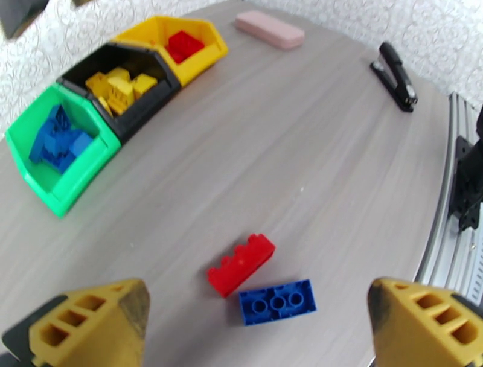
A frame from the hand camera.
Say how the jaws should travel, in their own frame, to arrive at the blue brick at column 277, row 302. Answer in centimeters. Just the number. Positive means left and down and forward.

-1.9, +10.6, +6.9

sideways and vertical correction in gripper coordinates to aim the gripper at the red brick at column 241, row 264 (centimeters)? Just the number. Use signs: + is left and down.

+1.2, +7.5

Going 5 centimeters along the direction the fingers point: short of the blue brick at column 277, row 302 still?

Yes

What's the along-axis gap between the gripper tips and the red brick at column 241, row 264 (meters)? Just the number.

0.088

